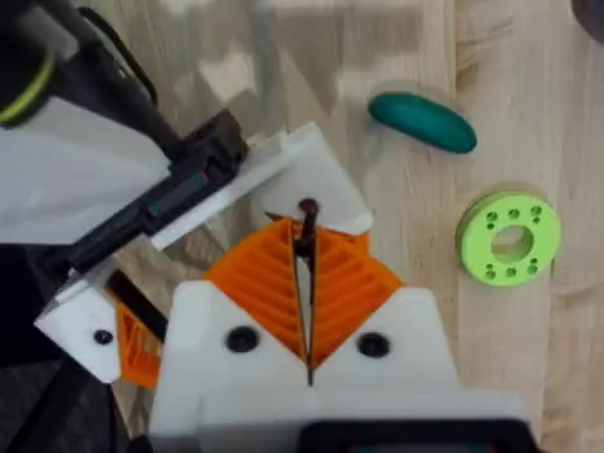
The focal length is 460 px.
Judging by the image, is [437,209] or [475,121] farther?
[437,209]

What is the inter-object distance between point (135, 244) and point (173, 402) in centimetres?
31.6

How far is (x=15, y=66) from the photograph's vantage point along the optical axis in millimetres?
95

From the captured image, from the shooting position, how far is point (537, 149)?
0.394 meters

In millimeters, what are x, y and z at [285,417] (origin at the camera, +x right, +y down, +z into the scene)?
(-4, 40, 98)

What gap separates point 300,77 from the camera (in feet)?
1.190

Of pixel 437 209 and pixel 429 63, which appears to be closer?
pixel 429 63

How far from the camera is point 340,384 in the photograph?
0.124 meters

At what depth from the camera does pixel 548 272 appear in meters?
0.441

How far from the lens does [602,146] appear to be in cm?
39.5

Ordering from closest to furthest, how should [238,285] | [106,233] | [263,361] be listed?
[263,361], [238,285], [106,233]

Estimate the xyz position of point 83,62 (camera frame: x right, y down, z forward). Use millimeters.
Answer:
(-88, -66, 184)

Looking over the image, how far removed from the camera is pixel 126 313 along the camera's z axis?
0.241 metres

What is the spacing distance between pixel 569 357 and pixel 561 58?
11.97 inches

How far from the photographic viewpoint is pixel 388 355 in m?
0.135

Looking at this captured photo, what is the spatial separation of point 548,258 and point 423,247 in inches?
4.29

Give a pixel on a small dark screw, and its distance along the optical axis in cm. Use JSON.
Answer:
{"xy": [307, 209], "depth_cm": 21.1}

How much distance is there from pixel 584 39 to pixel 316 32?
0.212 m
